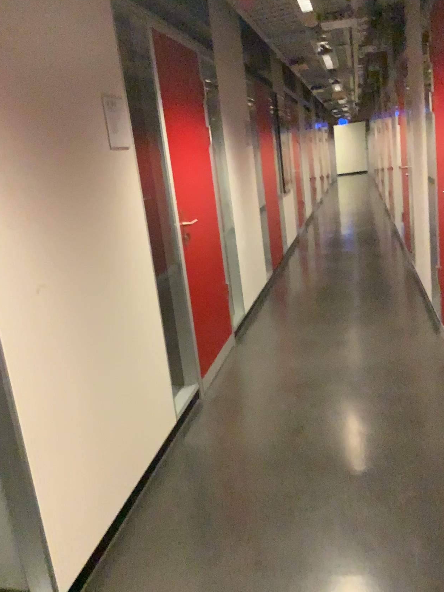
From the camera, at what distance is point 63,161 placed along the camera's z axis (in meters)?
2.03

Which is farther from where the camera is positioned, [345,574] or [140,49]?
[140,49]

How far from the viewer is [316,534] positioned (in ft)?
6.90

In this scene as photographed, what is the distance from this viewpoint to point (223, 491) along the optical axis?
2461 millimetres

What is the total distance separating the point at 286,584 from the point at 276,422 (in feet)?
3.94

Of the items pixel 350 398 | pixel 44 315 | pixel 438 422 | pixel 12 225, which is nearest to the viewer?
pixel 12 225

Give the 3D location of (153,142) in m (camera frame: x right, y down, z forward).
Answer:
(-0.37, -0.84, 3.13)

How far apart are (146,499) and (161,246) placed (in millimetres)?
1339

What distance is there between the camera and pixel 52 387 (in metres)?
1.87

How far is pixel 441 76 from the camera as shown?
10.1 feet

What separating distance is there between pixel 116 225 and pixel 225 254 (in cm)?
201

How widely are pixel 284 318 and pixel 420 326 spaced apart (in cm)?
111

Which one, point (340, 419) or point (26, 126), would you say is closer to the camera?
point (26, 126)

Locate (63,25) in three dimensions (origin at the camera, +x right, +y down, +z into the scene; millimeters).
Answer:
(-577, -983, 2072)

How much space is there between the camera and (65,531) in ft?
6.20

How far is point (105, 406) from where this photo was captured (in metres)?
2.22

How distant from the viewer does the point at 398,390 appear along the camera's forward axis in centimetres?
322

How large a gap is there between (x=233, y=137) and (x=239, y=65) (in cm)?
74

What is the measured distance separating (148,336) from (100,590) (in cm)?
110

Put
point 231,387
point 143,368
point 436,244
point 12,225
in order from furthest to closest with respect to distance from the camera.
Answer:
point 436,244 → point 231,387 → point 143,368 → point 12,225

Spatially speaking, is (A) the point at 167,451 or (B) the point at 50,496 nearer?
(B) the point at 50,496

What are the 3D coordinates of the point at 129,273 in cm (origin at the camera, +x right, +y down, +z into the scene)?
(-41, -10, 253)

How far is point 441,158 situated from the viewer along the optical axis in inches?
133
